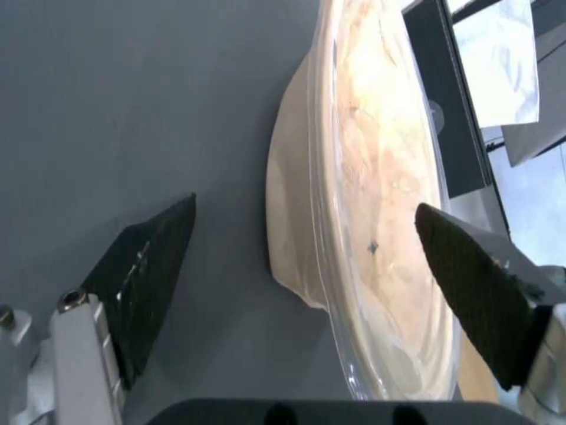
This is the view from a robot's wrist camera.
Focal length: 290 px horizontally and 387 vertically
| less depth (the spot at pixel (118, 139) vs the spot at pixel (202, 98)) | spot at pixel (118, 139) |
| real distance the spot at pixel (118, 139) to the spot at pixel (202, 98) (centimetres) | 4.7 |
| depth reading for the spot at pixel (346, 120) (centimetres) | 20.0 |
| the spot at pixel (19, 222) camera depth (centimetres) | 8.3 |
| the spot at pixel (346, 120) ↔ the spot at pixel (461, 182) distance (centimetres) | 27.3 |
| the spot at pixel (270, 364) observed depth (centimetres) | 14.5 |
